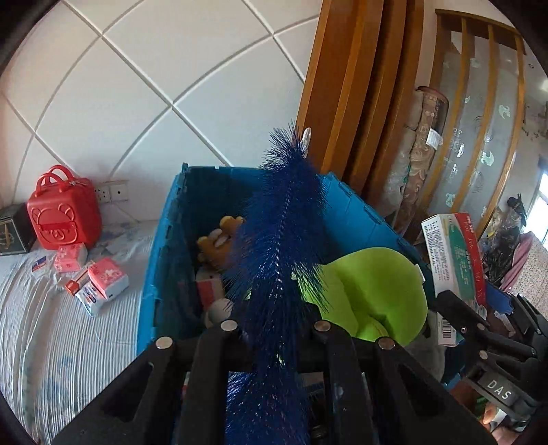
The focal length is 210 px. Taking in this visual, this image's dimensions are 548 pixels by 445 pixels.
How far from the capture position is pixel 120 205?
64.2cm

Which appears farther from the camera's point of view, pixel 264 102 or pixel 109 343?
pixel 264 102

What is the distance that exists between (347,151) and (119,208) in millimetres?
891

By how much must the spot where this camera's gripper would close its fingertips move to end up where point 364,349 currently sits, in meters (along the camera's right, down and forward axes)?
(0.037, 0.013, -0.061)

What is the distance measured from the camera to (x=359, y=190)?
858 mm

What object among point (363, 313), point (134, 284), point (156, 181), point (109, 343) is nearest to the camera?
point (363, 313)

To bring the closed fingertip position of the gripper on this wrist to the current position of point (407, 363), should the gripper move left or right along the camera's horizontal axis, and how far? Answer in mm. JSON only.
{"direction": "right", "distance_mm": 48}

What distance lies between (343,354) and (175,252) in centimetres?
23.8

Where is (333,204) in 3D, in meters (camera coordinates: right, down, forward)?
(0.159, -0.071, 0.533)

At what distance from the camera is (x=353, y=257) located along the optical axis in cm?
21.4

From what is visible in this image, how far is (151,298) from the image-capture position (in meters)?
0.166

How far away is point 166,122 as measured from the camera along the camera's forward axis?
55.9cm

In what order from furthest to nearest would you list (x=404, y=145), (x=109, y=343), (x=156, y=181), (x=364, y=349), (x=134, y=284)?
(x=404, y=145)
(x=156, y=181)
(x=134, y=284)
(x=109, y=343)
(x=364, y=349)

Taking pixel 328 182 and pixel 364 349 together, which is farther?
pixel 328 182

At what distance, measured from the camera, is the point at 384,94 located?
0.598m

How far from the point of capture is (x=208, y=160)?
0.699 metres

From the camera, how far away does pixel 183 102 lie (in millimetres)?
541

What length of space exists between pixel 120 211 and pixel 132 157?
221 millimetres

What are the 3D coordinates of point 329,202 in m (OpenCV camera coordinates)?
(0.153, -0.077, 0.550)

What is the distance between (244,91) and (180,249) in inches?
23.09

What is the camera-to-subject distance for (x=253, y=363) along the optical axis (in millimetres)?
69

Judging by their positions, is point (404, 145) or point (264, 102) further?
point (404, 145)

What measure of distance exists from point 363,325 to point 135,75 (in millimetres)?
813

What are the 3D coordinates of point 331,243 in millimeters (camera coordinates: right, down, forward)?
(153, 33, 539)

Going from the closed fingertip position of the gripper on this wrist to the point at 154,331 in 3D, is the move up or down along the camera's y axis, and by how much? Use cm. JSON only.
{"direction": "down", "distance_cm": 4.7}

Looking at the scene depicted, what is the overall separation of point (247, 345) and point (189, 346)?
24mm

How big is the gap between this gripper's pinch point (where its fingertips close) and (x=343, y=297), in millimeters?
85
